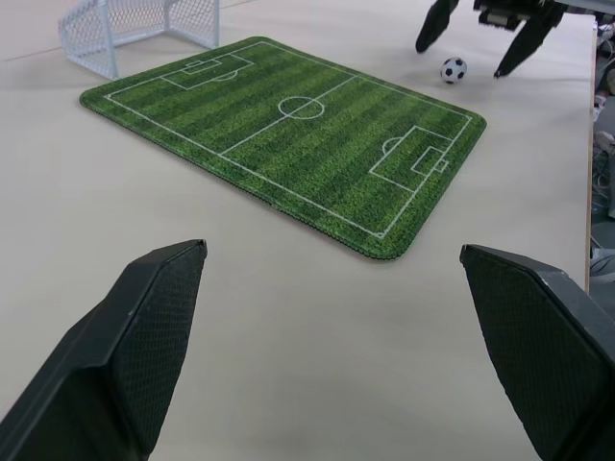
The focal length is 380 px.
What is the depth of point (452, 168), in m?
0.235
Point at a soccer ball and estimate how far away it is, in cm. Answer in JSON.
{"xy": [454, 69], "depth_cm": 33.8}
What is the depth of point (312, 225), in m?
0.183
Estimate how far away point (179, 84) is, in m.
0.278
